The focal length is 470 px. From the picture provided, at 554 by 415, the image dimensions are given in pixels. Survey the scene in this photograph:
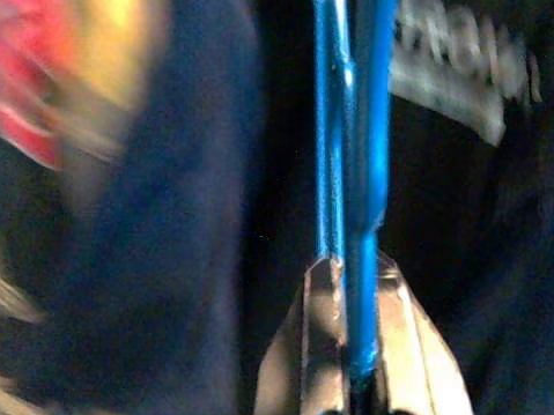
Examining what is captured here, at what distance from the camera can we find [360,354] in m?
0.07

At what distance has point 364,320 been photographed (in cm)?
7.4

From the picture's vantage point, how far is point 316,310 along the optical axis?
0.250 ft

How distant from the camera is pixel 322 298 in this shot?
3.05 inches

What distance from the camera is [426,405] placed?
64 mm

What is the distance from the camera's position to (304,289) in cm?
7.9

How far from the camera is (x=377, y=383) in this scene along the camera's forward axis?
6.8 cm

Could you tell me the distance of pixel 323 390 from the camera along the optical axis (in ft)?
0.22

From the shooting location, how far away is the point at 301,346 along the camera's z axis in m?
0.07
